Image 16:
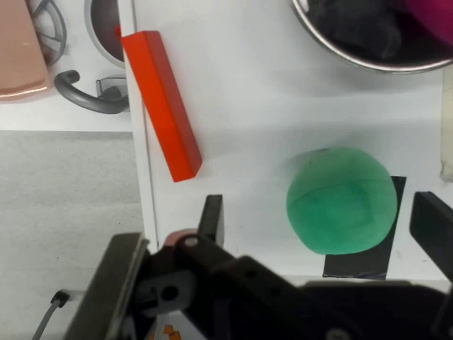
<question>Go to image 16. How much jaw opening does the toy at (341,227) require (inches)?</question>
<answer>2.5</answer>
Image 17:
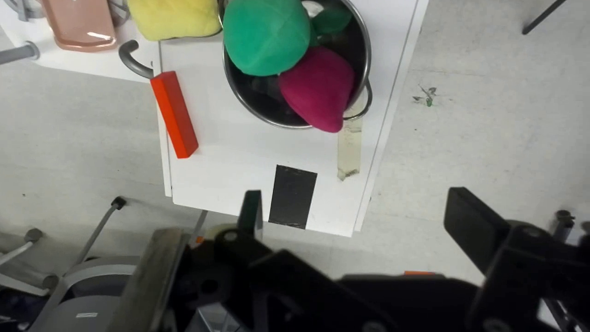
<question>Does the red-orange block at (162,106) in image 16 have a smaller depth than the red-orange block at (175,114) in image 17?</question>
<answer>Yes</answer>
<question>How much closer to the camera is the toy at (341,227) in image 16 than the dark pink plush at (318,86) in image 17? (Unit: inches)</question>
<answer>2.7</answer>
